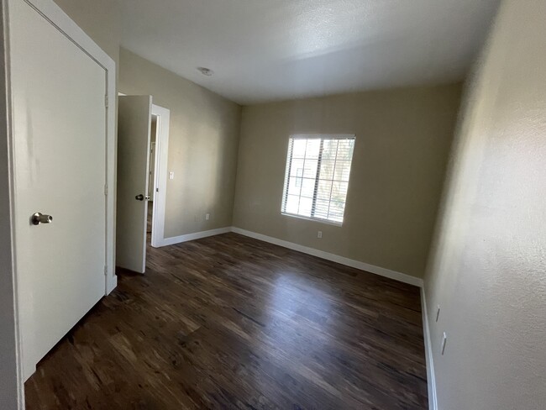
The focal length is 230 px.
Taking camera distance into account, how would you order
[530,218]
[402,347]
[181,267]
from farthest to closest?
[181,267], [402,347], [530,218]

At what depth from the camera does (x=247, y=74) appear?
3121mm

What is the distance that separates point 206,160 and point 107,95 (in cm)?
226

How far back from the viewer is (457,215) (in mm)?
1697

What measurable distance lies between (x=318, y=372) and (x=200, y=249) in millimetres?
2642

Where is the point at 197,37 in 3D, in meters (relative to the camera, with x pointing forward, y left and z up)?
(2.36, 0.78, 1.75)

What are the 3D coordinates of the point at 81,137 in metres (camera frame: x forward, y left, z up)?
(1.63, 1.37, 0.49)

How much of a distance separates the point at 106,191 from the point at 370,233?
3330mm

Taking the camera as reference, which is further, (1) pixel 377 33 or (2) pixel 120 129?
(2) pixel 120 129

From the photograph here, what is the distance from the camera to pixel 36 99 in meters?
1.23

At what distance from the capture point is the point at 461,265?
1.32 m

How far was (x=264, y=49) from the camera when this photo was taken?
2449mm

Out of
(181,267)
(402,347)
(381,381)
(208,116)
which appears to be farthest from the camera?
(208,116)

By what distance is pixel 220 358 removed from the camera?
161 centimetres

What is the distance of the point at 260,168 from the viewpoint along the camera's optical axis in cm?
453

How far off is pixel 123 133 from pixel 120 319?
1900 millimetres

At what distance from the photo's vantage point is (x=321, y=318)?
2195 mm

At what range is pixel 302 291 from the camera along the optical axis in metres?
2.69

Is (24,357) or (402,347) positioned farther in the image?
(402,347)

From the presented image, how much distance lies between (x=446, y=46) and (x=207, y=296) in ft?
11.0

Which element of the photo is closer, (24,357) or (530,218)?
(530,218)

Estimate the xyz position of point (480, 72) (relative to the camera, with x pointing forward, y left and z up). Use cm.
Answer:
(181, -166, 106)

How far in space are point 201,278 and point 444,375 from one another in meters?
2.36
